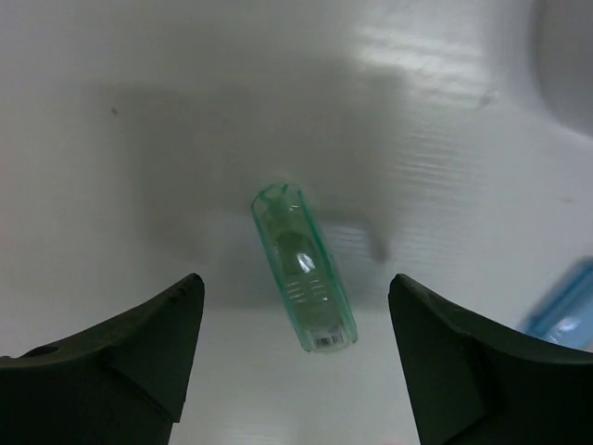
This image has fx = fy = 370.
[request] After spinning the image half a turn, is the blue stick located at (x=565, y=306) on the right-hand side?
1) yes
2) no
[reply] 2)
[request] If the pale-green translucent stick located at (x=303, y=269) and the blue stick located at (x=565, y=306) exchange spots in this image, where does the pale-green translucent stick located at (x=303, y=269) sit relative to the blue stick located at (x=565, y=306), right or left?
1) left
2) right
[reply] 2)
